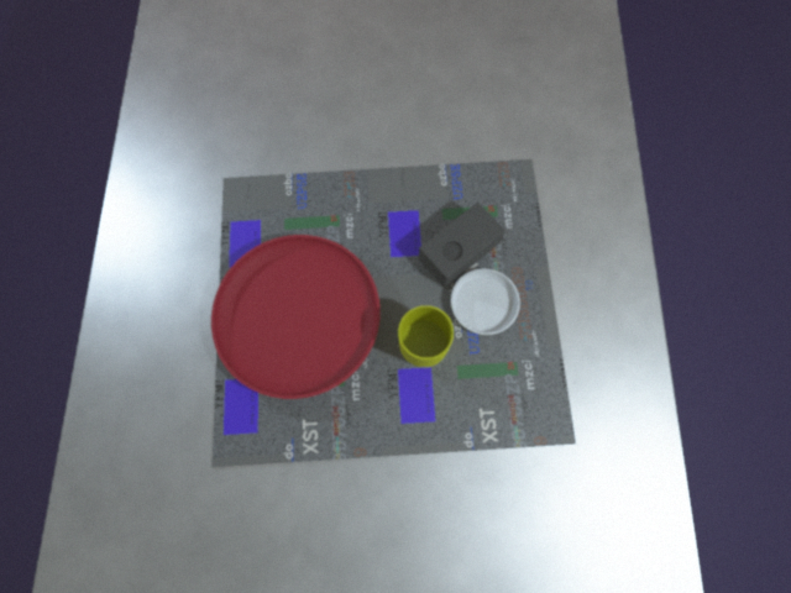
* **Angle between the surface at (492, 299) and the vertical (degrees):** 90
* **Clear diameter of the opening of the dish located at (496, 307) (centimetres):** 6.8
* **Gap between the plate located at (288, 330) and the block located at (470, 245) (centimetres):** 5.6
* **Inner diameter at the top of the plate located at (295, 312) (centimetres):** 16.8
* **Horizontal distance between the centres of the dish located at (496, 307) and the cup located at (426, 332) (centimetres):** 7.6
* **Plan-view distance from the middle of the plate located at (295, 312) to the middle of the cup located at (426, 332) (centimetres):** 13.5
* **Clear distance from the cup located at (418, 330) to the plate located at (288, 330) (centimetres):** 2.2
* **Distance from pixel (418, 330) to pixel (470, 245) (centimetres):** 10.3
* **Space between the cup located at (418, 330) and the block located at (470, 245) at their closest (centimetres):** 3.8
